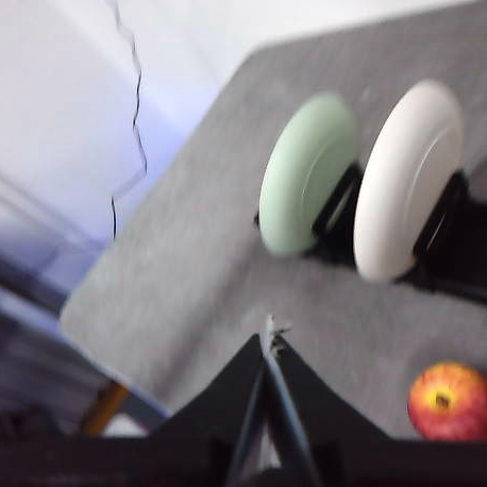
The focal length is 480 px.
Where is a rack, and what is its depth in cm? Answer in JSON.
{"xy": [483, 239], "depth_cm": 51.2}
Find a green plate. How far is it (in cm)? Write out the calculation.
Pixel: (307, 171)
Edges: (266, 247), (342, 99)
Size in the image = √((342 - 266)² + (247 - 99)²) = 166 px
Actual size ≈ 18.7 cm
Distance from the camera = focal length × actual size / size in the image = 480 × 18.7 / 166 = 54.1 cm
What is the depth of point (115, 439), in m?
0.058
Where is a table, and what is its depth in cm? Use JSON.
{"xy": [197, 308], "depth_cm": 71.6}
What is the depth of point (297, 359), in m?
0.110
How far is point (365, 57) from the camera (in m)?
0.833
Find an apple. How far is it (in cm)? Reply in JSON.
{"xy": [453, 402], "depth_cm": 38.1}
